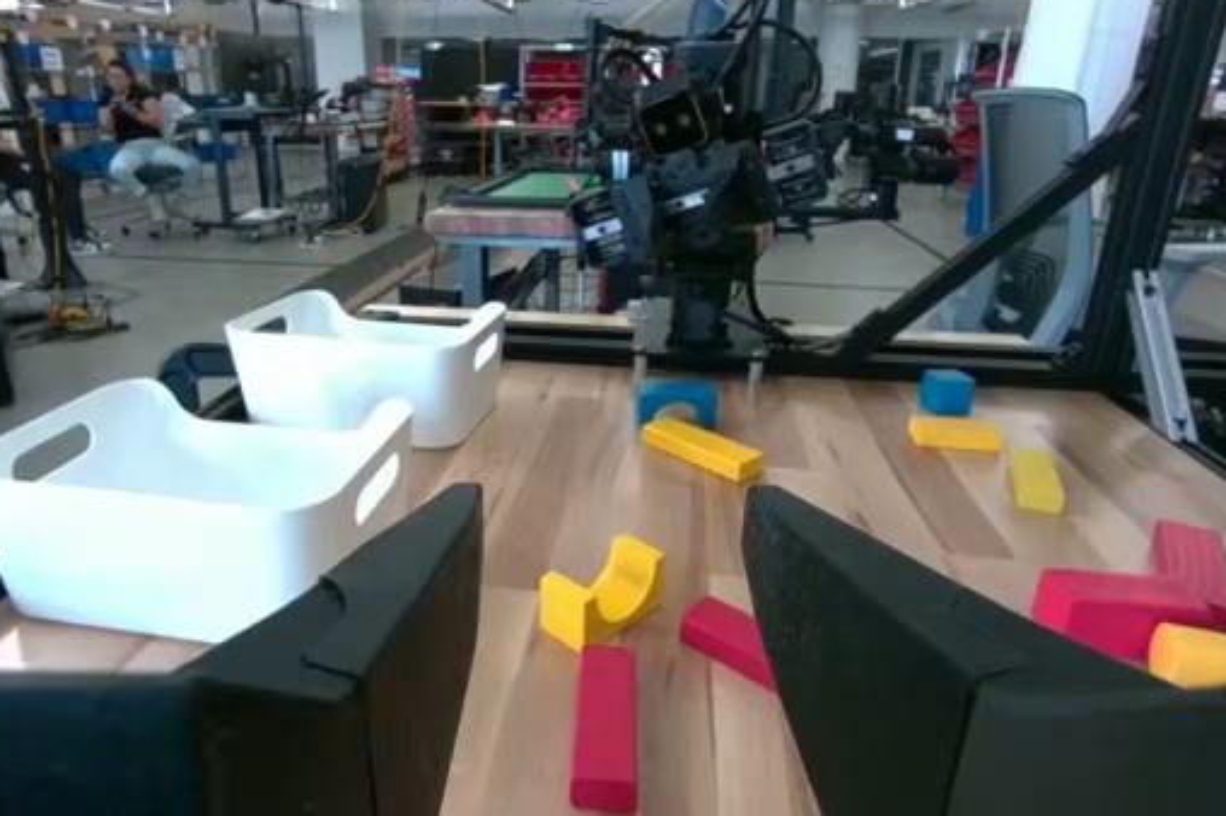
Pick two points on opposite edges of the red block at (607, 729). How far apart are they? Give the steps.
True size ~ 2.3 cm
Endpoints: (575, 729), (635, 729)
Size in pixels = 635 - 575 = 60 px
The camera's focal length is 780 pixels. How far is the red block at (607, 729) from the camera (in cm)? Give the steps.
Depth = focal length * true size / size in pixels = 780 * 2.3 / 60 = 29.9 cm
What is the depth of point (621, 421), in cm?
62.8
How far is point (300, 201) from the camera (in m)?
4.689
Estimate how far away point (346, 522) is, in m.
0.356
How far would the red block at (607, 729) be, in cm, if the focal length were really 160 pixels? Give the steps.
Depth = focal length * true size / size in pixels = 160 * 2.3 / 60 = 6.1 cm
